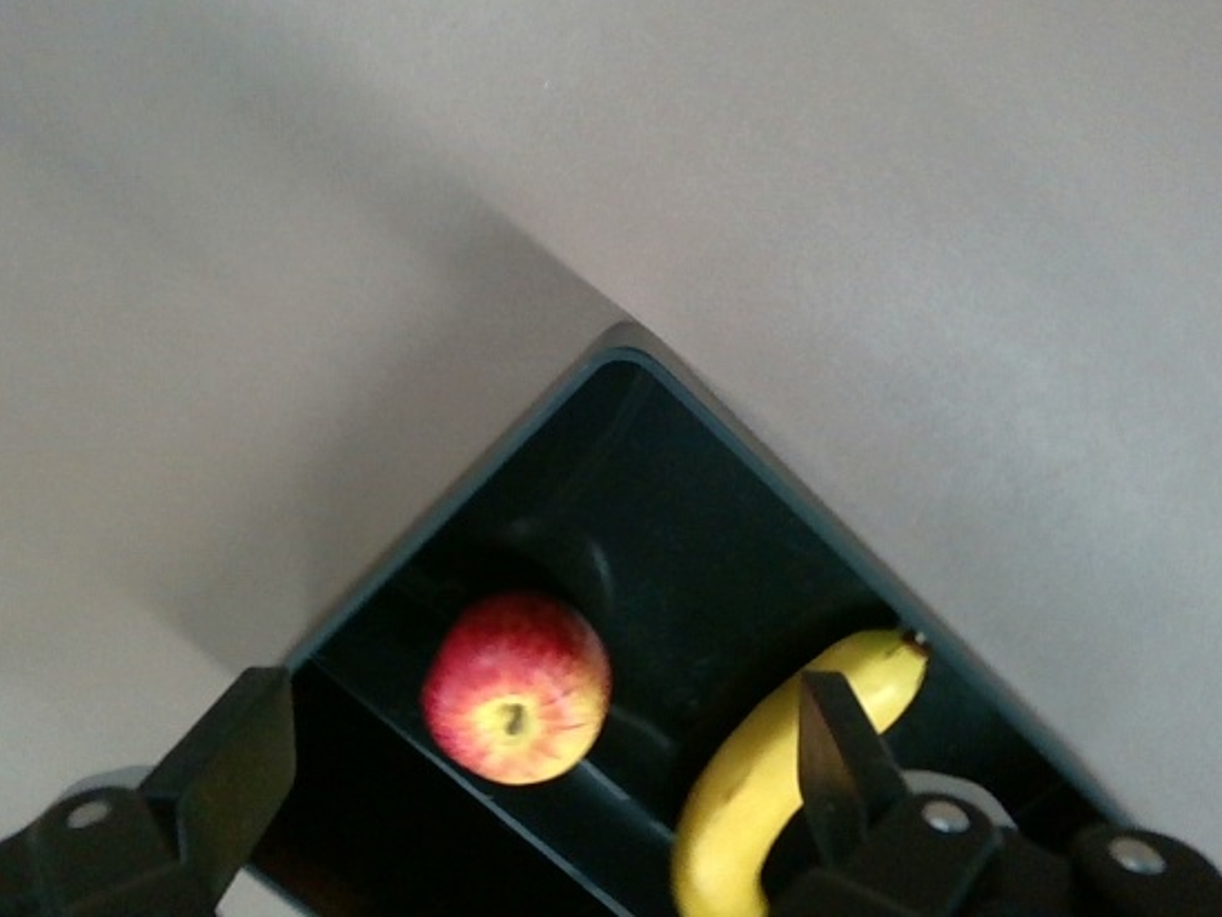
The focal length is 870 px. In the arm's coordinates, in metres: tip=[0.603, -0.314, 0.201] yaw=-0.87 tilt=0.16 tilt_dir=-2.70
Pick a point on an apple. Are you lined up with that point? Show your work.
Apple: at (515, 682)
Spot straight below the gripper: (594, 421)
Error right in the picture ≈ -0.030 m
Error up in the picture ≈ -0.085 m
Picture right, in the arm's axes = (cos(yaw), sin(yaw)) = (cos(-0.87), sin(-0.87)) = (0.645, -0.764)
Picture up, in the arm's axes = (-sin(yaw), cos(yaw)) = (0.764, 0.645)
Move = error right · picture right + error up · picture up = -0.030 · (0.645, -0.764) + (-0.085) · (0.764, 0.645) = (-0.084, -0.032) m
Target = tip + move = (0.603, -0.314) + (-0.084, -0.032) = (0.519, -0.346) m
Distance to move = √((-0.084)² + (-0.032)²) = 0.090 m
Lined up (within 0.02 m)? 0.090 ≥ 0.02, so no
